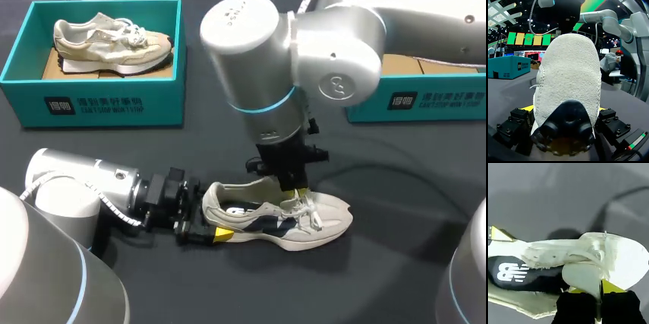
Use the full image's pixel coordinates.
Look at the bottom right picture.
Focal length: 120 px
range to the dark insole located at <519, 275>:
6.9 in
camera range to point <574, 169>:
8.0 in
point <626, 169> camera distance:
8.1 in
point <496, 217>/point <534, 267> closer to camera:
point <534, 267>
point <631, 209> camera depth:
8.4 in
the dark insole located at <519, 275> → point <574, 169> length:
8.1 in
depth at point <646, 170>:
8.2 in
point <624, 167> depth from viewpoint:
8.1 in
